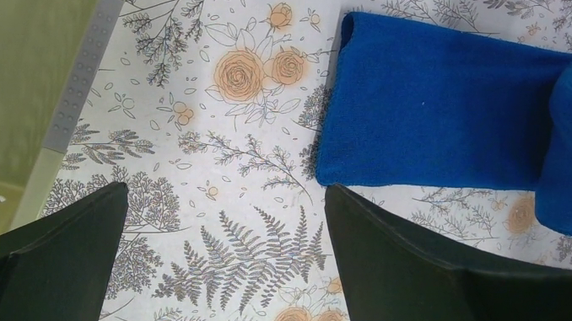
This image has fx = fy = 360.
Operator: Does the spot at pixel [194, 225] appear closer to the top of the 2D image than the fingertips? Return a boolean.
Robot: false
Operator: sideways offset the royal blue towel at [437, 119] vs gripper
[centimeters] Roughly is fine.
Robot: right by 19 cm
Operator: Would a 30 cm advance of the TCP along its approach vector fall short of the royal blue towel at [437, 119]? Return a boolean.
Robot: false
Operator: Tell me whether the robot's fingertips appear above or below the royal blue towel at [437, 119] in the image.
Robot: below
